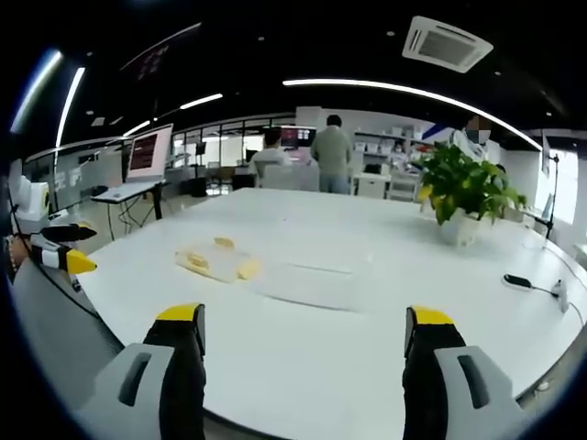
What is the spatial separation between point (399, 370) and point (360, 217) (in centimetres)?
61.9

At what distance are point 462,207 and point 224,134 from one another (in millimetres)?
6378

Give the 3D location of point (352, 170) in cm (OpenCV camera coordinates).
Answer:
(80.0, -82.5, 285.6)

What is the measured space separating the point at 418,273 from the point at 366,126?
5.966 metres

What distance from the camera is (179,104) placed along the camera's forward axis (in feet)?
13.069

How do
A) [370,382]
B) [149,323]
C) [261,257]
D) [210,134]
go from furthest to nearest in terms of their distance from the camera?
[210,134]
[261,257]
[149,323]
[370,382]

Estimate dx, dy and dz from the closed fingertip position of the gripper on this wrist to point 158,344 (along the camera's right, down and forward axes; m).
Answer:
(-0.075, -0.001, -0.072)

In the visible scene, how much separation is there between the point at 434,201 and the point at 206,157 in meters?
6.340

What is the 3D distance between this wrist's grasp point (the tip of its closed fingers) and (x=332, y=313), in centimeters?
16.9

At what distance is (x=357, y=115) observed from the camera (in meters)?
5.126

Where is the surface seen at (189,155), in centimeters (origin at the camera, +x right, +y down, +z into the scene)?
(-324.6, -197.9, 473.6)

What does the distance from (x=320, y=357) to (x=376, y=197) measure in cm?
307.2

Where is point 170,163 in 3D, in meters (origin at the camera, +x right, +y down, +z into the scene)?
(-3.874, -1.770, 4.609)

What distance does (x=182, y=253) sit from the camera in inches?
16.04

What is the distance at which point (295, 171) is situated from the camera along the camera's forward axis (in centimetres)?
154.8

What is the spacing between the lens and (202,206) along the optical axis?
0.835 m

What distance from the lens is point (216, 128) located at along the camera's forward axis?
5.258 metres

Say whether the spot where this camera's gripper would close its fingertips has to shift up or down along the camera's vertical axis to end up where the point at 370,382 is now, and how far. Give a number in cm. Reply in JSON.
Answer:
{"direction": "down", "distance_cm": 12.4}

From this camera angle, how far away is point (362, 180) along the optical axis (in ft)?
9.647

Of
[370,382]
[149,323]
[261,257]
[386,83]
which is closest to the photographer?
[370,382]

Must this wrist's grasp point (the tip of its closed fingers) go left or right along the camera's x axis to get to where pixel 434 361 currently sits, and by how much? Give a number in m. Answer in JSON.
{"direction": "right", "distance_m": 0.040}

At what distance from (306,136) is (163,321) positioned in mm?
3696

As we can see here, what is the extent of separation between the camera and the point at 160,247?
42.3 centimetres

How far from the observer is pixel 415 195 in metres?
2.708

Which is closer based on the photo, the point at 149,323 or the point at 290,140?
the point at 149,323

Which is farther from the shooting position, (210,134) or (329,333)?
(210,134)

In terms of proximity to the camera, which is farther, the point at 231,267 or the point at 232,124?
the point at 232,124
